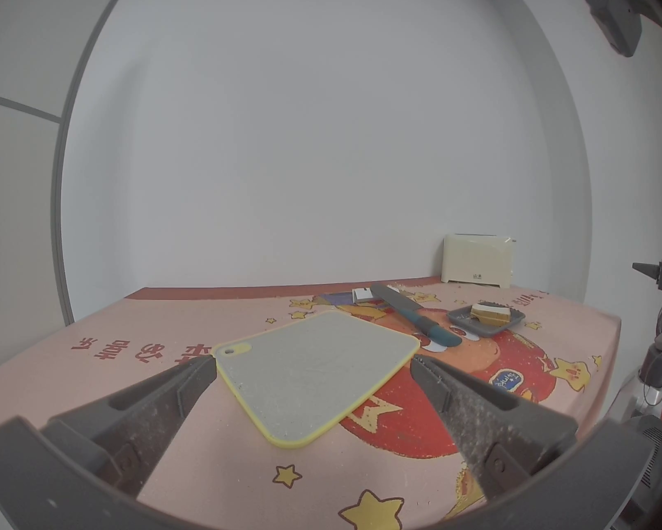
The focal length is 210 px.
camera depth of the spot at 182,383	6.6 centimeters
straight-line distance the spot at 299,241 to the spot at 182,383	45.5 centimeters
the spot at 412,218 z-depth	52.5 centimeters
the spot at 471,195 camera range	55.0 centimeters
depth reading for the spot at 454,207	54.4 centimeters
